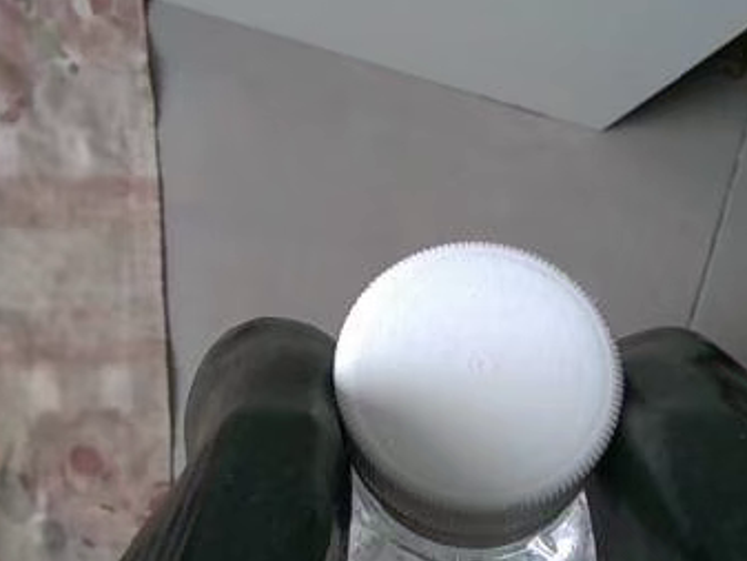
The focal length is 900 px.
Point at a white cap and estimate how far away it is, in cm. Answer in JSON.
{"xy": [477, 378], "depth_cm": 8.0}
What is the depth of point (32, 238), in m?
0.629
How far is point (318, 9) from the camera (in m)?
0.555
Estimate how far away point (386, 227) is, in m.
0.639
